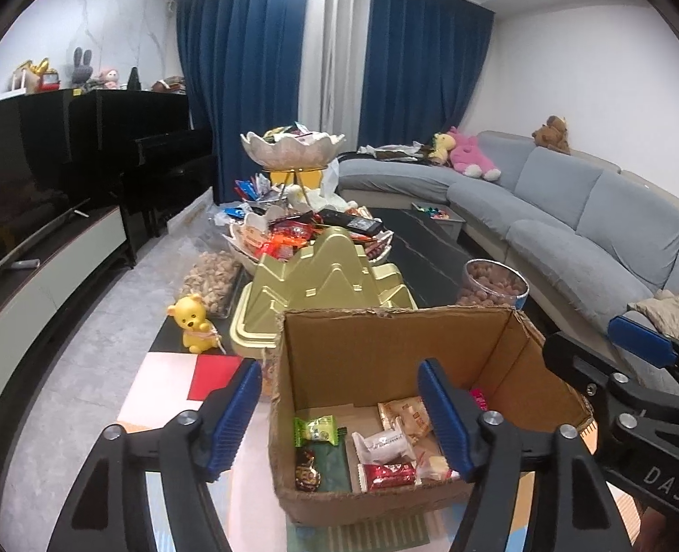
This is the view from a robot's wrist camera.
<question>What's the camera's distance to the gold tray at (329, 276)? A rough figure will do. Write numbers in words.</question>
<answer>Ten inches.</answer>
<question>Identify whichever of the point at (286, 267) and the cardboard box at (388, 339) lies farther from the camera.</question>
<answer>The point at (286, 267).</answer>
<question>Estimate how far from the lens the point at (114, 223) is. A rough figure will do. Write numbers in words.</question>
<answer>Forty-four inches.</answer>
